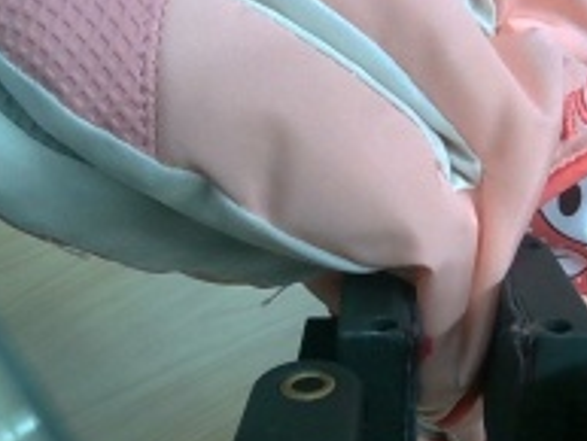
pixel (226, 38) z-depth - 7.2 cm
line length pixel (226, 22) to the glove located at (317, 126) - 1.4 cm
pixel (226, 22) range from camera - 7.2 cm
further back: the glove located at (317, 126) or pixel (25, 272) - pixel (25, 272)
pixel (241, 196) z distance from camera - 7.7 cm
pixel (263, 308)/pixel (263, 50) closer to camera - pixel (263, 50)
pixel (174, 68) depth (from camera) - 7.1 cm
